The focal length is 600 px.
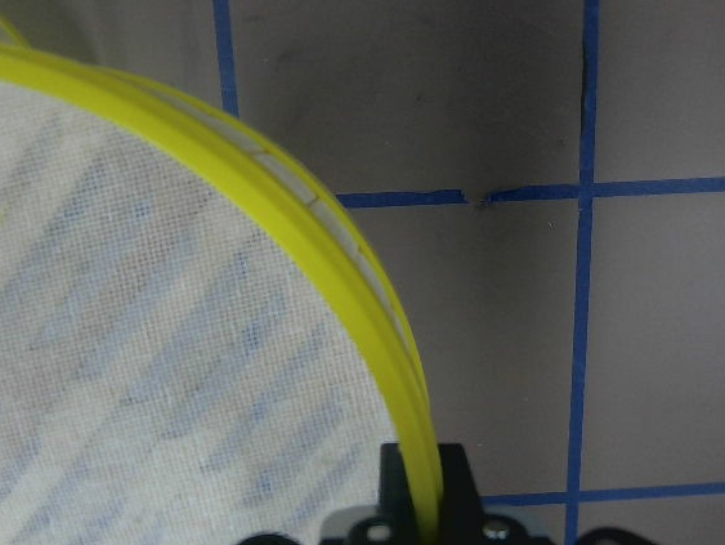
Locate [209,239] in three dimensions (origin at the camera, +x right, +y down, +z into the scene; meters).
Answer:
(-0.036, -0.008, 0.140)

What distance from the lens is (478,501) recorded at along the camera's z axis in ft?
0.413

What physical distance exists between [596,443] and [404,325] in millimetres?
391

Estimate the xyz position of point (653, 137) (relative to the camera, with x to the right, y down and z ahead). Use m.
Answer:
(0.198, -0.092, 0.396)

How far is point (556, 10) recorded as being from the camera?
37.6 centimetres

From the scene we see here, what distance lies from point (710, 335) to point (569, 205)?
148 mm

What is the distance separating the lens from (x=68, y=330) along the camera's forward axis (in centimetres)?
15.4

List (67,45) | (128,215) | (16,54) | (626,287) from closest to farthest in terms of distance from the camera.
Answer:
(16,54), (128,215), (67,45), (626,287)

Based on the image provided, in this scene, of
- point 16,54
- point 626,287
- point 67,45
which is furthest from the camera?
point 626,287

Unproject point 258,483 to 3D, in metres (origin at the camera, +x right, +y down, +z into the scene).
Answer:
(-0.027, 0.055, 0.157)

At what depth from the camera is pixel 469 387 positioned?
0.442 meters

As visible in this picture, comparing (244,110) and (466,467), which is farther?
(244,110)

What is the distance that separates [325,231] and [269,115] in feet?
0.996

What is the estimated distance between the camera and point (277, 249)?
0.137 metres

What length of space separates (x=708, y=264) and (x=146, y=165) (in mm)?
411

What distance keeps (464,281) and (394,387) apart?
0.317 meters

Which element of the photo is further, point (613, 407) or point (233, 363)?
point (613, 407)

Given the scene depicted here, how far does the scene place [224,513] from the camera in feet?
0.529

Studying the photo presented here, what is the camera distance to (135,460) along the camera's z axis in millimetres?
164

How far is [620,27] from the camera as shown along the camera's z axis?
37.8 centimetres

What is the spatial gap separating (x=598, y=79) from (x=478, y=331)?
0.191m

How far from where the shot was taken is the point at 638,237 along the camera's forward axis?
1.356ft

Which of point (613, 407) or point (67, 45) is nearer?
point (67, 45)
